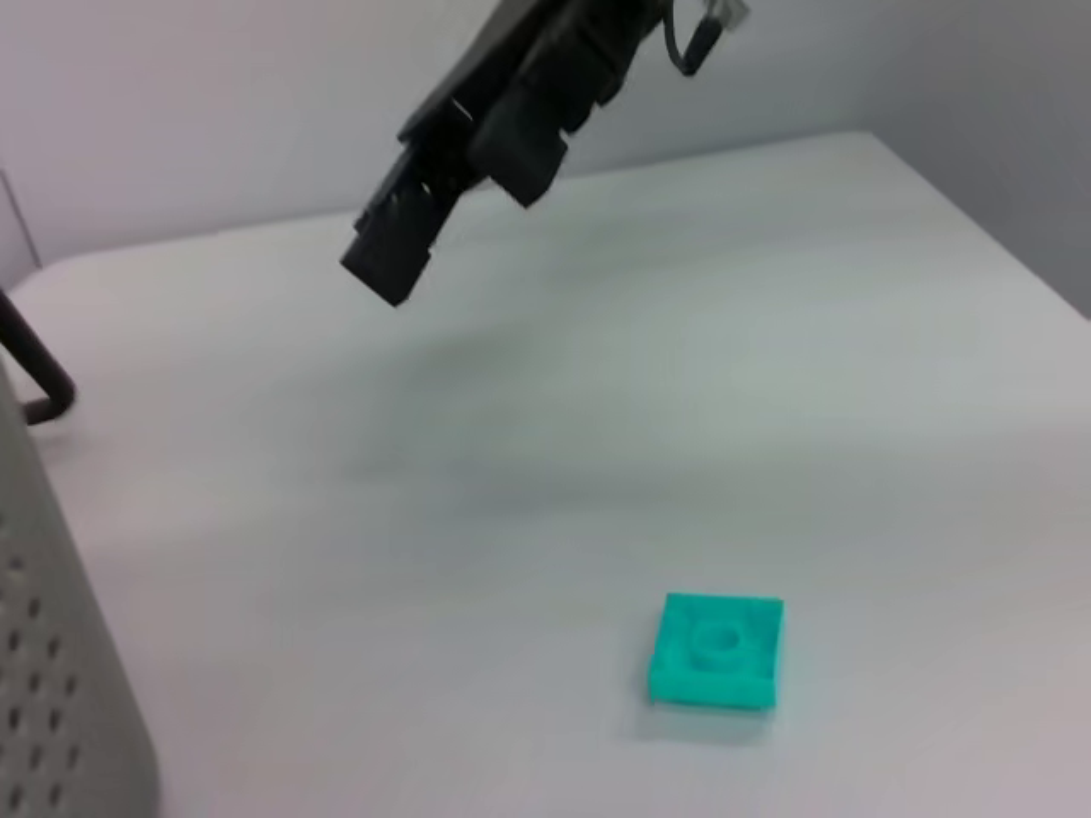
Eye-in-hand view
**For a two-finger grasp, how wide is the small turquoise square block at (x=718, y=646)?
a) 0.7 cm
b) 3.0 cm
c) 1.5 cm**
b

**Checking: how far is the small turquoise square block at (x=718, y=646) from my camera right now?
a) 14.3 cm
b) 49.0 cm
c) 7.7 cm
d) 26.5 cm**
d

